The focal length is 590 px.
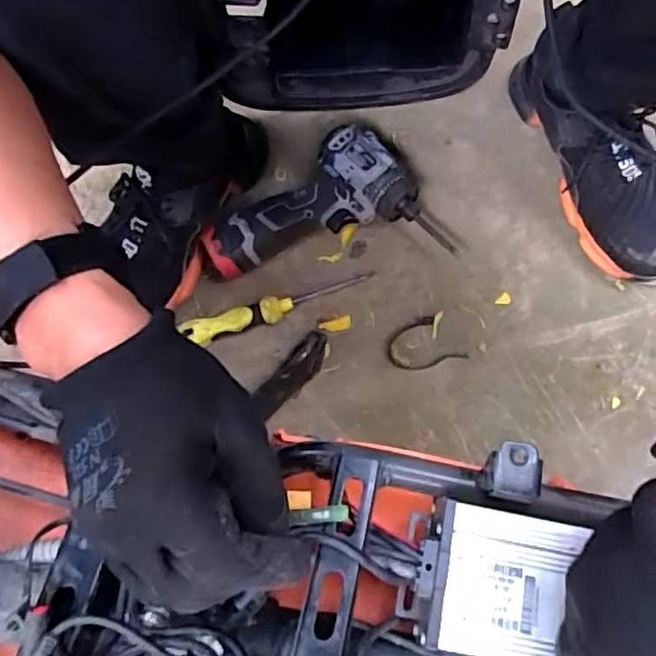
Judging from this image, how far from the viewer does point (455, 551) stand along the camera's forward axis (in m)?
0.309

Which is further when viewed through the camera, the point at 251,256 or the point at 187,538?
the point at 251,256

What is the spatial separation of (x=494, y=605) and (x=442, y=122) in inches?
19.14

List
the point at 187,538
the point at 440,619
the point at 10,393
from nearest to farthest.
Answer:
1. the point at 187,538
2. the point at 440,619
3. the point at 10,393

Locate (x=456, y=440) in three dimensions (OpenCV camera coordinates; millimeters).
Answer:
(123, 99, 547)

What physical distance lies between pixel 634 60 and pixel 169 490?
396 mm

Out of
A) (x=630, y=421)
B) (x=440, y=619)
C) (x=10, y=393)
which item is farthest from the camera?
(x=630, y=421)

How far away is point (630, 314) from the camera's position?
1.771ft

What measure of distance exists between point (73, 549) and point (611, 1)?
1.534 ft

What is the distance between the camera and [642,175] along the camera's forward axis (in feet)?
1.650

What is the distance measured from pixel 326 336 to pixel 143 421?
1.099ft

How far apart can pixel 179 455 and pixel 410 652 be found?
16.4 centimetres

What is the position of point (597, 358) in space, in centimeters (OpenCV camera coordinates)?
(26.0, 2.7, 54.1)

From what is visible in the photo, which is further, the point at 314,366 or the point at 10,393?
the point at 314,366

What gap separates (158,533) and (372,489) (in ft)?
0.372

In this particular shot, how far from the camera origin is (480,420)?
1.805 ft

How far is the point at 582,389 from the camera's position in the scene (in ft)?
1.766

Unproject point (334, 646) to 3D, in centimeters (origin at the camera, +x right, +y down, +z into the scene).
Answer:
(0.7, 14.8, 30.4)

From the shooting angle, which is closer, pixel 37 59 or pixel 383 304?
pixel 37 59

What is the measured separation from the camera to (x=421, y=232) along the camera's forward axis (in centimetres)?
59.7

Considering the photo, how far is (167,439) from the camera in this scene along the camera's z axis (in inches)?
10.20

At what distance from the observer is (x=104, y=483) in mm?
260

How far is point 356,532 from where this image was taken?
31.9cm
